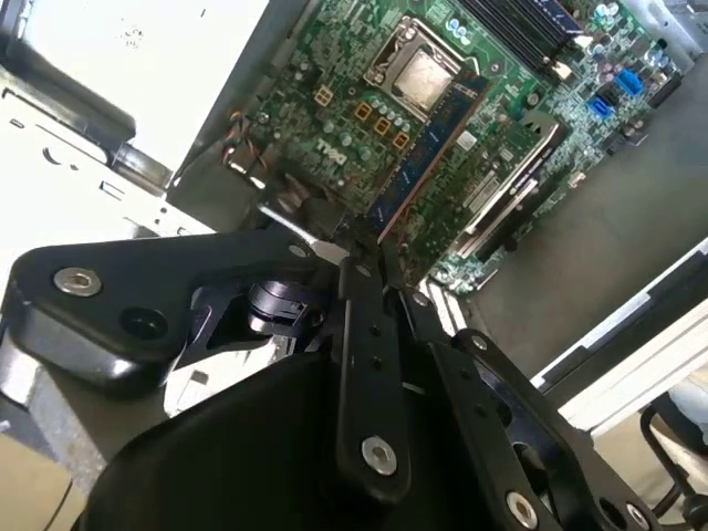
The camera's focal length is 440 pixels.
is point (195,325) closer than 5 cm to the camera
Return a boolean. false
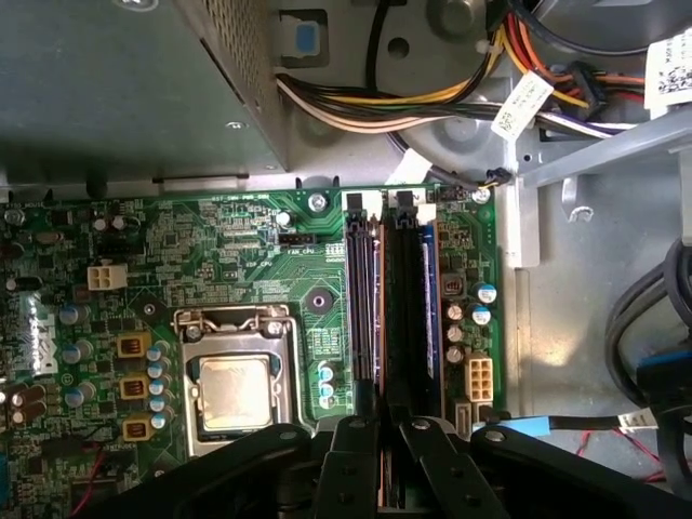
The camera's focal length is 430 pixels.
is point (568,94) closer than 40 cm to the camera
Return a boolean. true
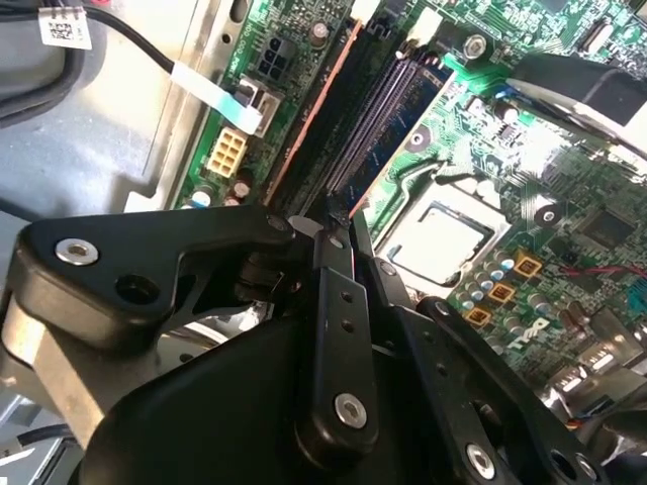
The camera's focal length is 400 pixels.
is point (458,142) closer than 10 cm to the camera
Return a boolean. false
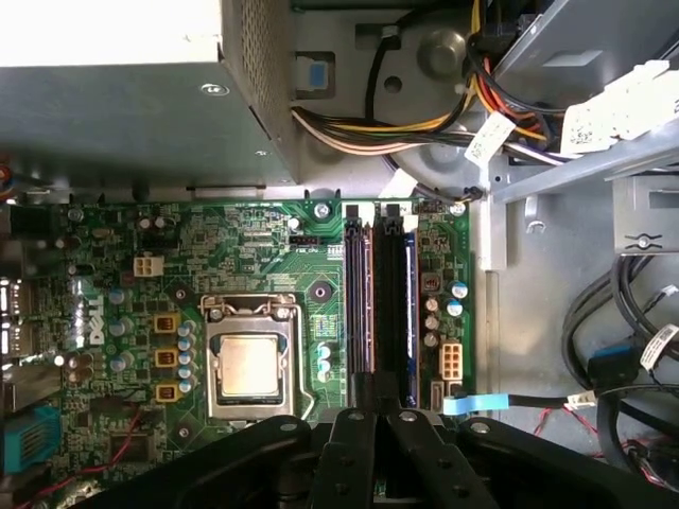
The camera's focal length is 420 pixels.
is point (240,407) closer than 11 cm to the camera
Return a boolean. false
